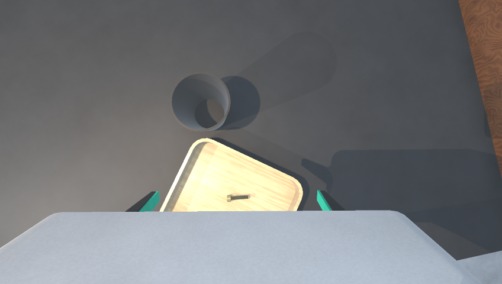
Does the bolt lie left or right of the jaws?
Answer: To center on the bolt, the arm must translate left.
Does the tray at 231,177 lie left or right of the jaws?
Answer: To center on the tray, the arm must translate left.
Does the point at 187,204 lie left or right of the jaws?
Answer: To center on the point at 187,204, the arm must translate left.
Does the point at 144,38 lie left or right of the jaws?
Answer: To center on the point at 144,38, the arm must translate left.
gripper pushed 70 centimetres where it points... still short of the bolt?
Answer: no
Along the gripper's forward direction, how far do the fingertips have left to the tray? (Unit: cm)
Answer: To be level with the tray, the gripper must still advance 29.6 centimetres.
